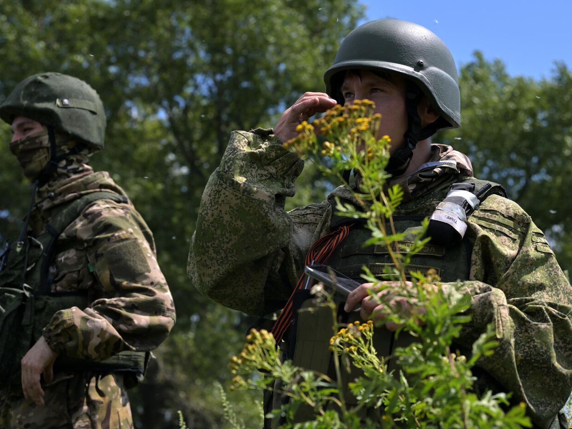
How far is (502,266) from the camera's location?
121 inches

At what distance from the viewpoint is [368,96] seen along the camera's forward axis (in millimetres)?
3624

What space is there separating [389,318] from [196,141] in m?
26.3

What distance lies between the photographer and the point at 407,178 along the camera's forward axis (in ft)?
11.4

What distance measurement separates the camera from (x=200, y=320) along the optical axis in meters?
27.4

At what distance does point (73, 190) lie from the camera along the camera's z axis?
5.07 m

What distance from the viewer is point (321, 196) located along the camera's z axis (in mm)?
28046

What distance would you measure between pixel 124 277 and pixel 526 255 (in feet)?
6.85

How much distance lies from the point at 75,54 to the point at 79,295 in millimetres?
24203

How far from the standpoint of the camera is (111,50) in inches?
1078

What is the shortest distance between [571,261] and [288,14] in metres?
12.7

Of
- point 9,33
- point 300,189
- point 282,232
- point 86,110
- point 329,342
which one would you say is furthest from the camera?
point 9,33

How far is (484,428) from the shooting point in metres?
1.84

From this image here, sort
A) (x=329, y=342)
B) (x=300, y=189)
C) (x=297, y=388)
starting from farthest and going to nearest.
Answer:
(x=300, y=189)
(x=329, y=342)
(x=297, y=388)

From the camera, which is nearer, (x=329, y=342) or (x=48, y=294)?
(x=329, y=342)

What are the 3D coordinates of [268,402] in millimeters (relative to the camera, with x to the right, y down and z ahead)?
(-62, 661, 3342)

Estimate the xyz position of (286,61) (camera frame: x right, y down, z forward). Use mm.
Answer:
(19, -4371, 27104)

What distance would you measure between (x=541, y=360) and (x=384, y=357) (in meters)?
0.46

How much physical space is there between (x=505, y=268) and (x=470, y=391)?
1.57 feet

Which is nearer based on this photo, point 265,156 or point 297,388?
point 297,388

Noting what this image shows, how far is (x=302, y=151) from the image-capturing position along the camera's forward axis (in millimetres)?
2290

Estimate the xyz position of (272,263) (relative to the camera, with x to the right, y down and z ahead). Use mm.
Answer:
(-53, 184, 3576)

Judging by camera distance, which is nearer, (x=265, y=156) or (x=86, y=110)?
(x=265, y=156)
